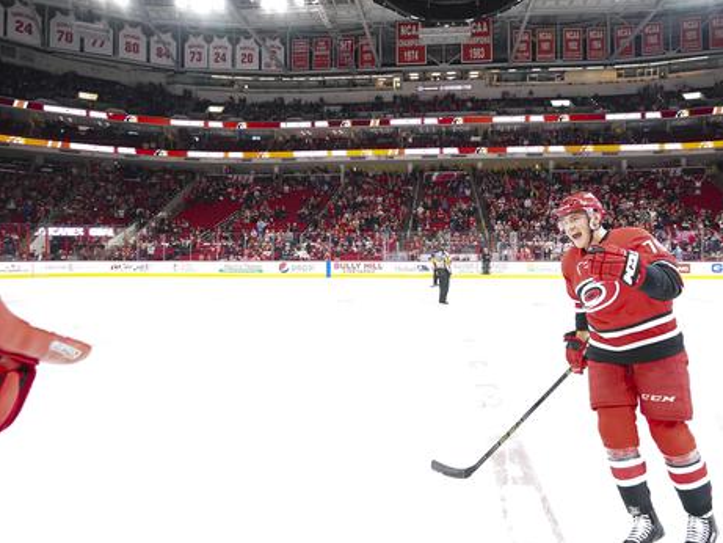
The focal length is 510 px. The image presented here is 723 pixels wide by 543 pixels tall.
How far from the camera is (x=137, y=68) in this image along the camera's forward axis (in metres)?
33.2

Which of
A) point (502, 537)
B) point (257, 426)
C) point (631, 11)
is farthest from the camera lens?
point (631, 11)

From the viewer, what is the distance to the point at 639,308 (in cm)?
236

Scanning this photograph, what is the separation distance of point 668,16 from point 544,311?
25648 mm

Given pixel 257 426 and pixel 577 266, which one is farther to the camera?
pixel 257 426

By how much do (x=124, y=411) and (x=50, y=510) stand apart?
5.62ft

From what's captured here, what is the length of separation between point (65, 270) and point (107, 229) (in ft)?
19.8

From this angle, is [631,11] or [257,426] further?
[631,11]

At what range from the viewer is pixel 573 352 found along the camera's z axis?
287 cm

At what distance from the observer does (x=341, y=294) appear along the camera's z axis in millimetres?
14625

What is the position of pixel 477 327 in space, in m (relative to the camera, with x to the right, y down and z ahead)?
(2.07, 0.99, 8.73)

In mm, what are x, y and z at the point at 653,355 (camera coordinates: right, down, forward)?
(1424, 409, 2319)

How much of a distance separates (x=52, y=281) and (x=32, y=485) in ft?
59.2

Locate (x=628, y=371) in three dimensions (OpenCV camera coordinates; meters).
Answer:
(1.36, 0.51, 2.43)

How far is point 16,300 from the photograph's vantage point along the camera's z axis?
1284cm

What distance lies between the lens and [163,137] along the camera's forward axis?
1298 inches

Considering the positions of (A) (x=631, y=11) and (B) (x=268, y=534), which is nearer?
(B) (x=268, y=534)

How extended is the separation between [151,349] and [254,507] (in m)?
4.91

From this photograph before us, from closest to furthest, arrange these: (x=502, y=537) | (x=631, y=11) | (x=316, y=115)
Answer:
(x=502, y=537) < (x=631, y=11) < (x=316, y=115)

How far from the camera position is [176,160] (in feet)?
107

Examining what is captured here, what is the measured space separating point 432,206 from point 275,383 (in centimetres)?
2375

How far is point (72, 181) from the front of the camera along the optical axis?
30130mm

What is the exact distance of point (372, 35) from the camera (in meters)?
29.8
